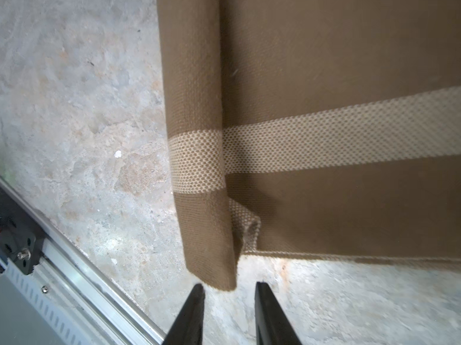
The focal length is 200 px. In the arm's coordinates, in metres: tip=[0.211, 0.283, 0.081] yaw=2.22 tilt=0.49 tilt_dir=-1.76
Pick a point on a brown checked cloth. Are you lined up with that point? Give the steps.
Brown checked cloth: at (344, 102)
Spot straight below the gripper: (256, 243)
Error right in the image ≈ 0.050 m
Error up in the image ≈ 0.088 m
Image right, in the arm's axes = (cos(yaw), sin(yaw)) = (cos(2.22), sin(2.22)) = (-0.605, 0.797)
Image up, in the arm's axes = (-sin(yaw), cos(yaw)) = (-0.797, -0.605)
Move = error right × image right + error up × image up = 0.050 × (-0.605, 0.797) + 0.088 × (-0.797, -0.605) = (-0.100, -0.013) m
New position = tip + move = (0.211, 0.283) + (-0.100, -0.013) = (0.111, 0.270) m
Distance to move = √((-0.100)² + (-0.013)²) = 0.101 m
Lined up (within 0.02 m)? 0.101 ≥ 0.02, so no
